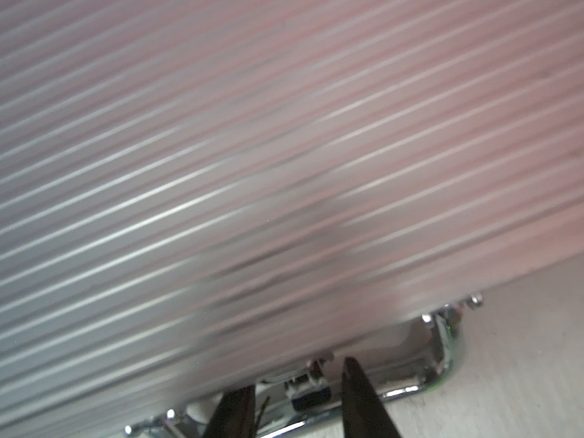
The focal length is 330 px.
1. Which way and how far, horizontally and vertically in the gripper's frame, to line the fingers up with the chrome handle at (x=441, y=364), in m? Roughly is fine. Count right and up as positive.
(0.05, -0.02)
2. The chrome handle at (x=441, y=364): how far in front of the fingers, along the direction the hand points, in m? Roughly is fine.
0.02
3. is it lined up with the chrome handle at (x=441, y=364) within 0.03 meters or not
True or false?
False.
